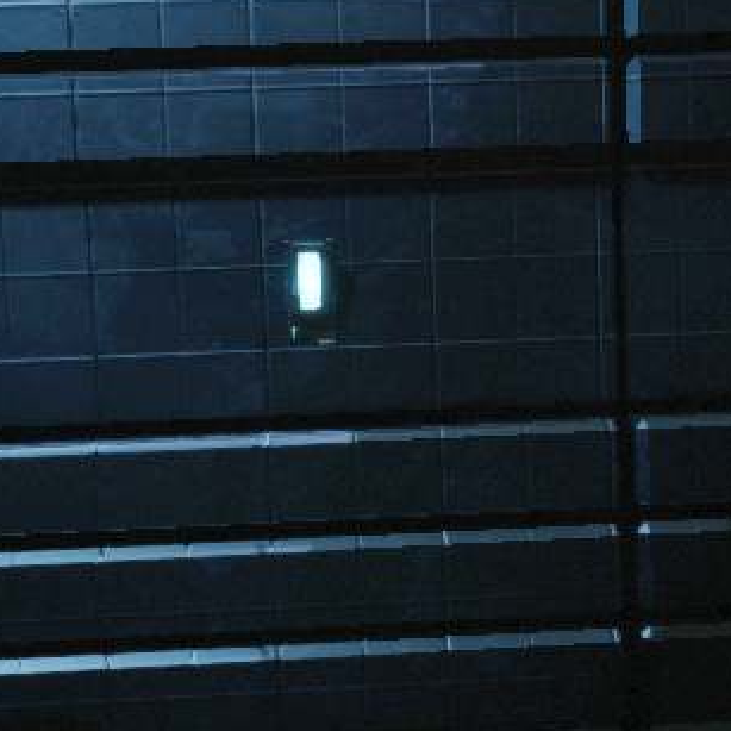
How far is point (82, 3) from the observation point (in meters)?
6.36

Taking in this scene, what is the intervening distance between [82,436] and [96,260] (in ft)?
5.33

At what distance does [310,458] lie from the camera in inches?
262

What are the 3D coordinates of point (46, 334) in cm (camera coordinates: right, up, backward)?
(-282, 28, -673)

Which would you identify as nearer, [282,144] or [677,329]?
[282,144]

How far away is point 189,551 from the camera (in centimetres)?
671

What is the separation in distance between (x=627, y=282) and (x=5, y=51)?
5734mm

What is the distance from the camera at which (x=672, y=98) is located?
6.57 m

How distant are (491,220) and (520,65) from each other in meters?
1.33

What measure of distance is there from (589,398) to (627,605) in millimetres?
1898

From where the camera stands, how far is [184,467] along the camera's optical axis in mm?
6624

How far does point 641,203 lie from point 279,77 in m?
3.39

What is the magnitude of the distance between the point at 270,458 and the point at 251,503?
1.41ft

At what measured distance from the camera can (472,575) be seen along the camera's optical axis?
6.77m

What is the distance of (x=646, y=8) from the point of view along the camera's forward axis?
6519 mm

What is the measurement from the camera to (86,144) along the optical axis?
6.43m

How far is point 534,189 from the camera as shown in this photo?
6.79 meters

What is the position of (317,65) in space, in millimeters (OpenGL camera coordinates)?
(-408, 2591, -6529)

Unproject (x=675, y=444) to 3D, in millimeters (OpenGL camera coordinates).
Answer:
(2742, -692, -6758)
